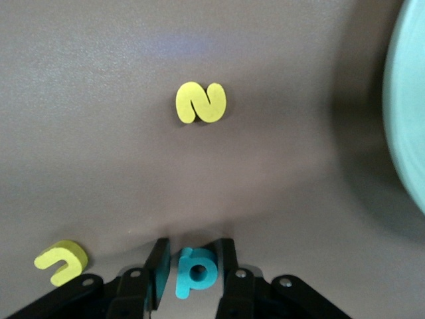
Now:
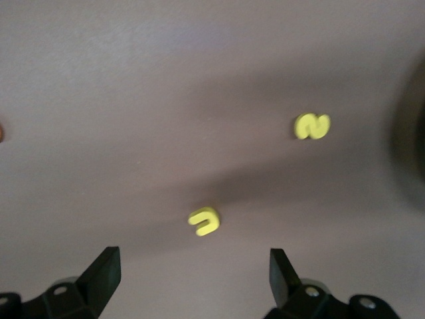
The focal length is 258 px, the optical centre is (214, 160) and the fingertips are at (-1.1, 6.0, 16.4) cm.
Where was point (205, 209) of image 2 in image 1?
[60, 243]
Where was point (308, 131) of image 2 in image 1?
[194, 109]
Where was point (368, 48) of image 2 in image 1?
out of view
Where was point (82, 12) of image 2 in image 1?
out of view
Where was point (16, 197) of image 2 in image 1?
out of view
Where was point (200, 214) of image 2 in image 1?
[52, 251]
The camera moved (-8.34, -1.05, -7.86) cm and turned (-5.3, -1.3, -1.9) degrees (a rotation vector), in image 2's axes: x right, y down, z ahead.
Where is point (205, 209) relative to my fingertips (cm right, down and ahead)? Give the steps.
Match in image 1: (60, 243)
Lens distortion: small
Without the rotation = (60, 243) rotated by (5.3, 1.3, 1.9) degrees = (69, 212)
Parallax in x = 69 − 205 = -136 px
Pixels from centre = 69 − 214 = -145 px
Depth = (focal length × move right − pixels from centre × move ahead) / parallax = (258 × (-8.34) − (-145) × (-7.86)) / (-136) = (-2151.72 − 1139.7) / (-136) = -3291.42 / (-136) = 24.2 cm
Right of the camera = (x − centre x) × depth / focal length = (205 − 214) × 24.2 / 258 = -0.8 cm
Down from the camera = (y − centre y) × depth / focal length = (209 − 160) × 24.2 / 258 = 4.6 cm
Offset = (right, down, depth) − fingertips = (-0.8, 4.6, 24.2) − (-1.1, 6.0, 16.4) = (0.3, -1.4, 7.8) cm
Between the fingers? no
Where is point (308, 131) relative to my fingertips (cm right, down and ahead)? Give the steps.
Match in image 1: (194, 109)
Lens distortion: small
Without the rotation = (194, 109) rotated by (5.3, 1.3, 1.9) degrees = (202, 83)
Parallax in x = 202 − 308 = -106 px
Pixels from centre = 202 − 214 = -12 px
Depth = (focal length × move right − pixels from centre × move ahead) / parallax = (258 × (-8.34) − (-12) × (-7.86)) / (-106) = (-2151.72 − 94.32) / (-106) = -2246.04 / (-106) = 21.2 cm
Right of the camera = (x − centre x) × depth / focal length = (308 − 214) × 21.2 / 258 = 7.7 cm
Down from the camera = (y − centre y) × depth / focal length = (131 − 160) × 21.2 / 258 = -2.4 cm
Offset = (right, down, depth) − fingertips = (7.7, -2.4, 21.2) − (-1.1, 6.0, 16.4) = (8.8, -8.4, 4.8) cm
Between the fingers? no
